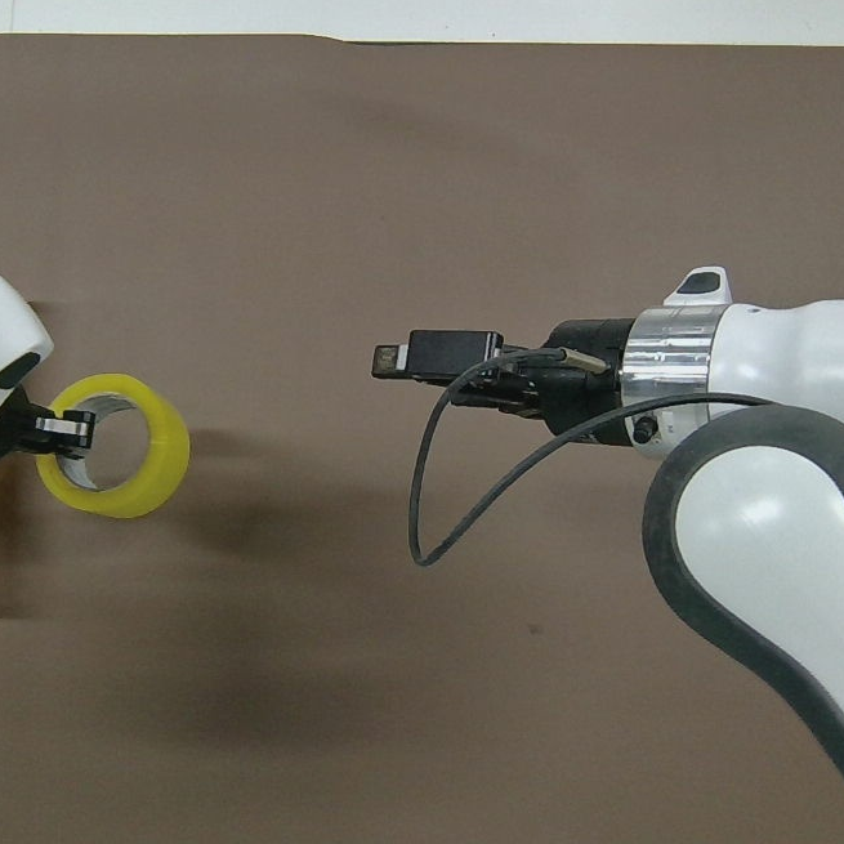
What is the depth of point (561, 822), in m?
0.824
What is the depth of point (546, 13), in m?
0.941
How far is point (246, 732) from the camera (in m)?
0.829
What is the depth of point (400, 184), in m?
0.910
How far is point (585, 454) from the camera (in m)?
0.876
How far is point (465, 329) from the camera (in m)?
0.890
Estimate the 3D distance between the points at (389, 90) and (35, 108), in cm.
37.0
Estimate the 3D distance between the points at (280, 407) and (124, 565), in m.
0.213
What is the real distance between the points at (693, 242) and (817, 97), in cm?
21.2
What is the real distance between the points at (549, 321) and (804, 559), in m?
0.581
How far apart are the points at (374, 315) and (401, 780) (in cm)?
44.6
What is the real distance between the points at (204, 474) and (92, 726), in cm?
25.5
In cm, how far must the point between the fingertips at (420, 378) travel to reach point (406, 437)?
26.7
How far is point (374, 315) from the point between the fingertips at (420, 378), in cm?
28.1
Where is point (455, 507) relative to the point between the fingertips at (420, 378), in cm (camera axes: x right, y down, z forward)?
4.4, 12.6, 24.8
